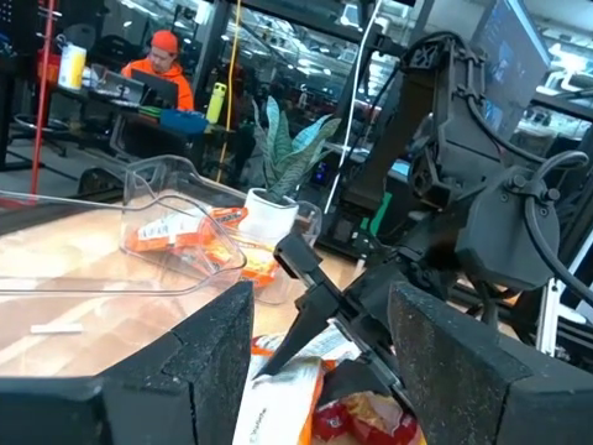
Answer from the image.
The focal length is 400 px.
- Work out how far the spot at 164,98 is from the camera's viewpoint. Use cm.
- About 220.3 cm
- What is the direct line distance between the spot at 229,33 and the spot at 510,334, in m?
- About 3.311 m
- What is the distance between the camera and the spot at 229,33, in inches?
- About 131.6 in
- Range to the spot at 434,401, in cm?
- About 8.1 cm
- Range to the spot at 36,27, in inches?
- About 74.9 in
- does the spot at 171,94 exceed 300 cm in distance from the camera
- Nope
